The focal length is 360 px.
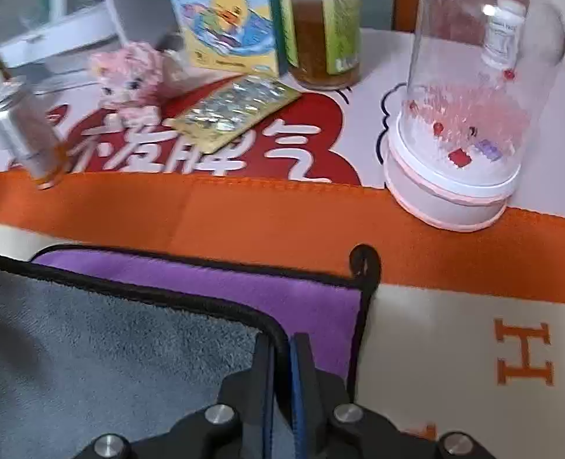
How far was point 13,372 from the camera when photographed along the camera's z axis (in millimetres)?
176

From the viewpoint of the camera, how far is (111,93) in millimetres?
312

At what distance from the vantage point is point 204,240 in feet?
0.83

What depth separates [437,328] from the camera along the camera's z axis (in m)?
0.20

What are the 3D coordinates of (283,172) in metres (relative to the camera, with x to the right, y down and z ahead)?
(0.001, -0.046, 0.287)

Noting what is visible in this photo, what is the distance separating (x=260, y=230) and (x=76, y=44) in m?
0.34

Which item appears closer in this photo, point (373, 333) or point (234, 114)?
point (373, 333)

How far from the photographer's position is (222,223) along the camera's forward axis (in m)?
0.26

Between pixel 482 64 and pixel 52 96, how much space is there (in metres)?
0.54

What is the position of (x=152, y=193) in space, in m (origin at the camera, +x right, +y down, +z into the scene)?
(-0.109, -0.031, 0.287)

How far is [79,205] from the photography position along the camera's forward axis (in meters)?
0.29

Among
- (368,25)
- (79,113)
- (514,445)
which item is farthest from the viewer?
(368,25)

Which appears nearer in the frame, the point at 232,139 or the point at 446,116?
the point at 446,116

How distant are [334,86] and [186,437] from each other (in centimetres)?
34.0

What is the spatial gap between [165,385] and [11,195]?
0.32 m

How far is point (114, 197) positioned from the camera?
11.44 inches

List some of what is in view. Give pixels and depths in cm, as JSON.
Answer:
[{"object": "tabletop", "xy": [541, 373], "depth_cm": 17.4}]

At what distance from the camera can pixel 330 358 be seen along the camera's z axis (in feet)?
0.63
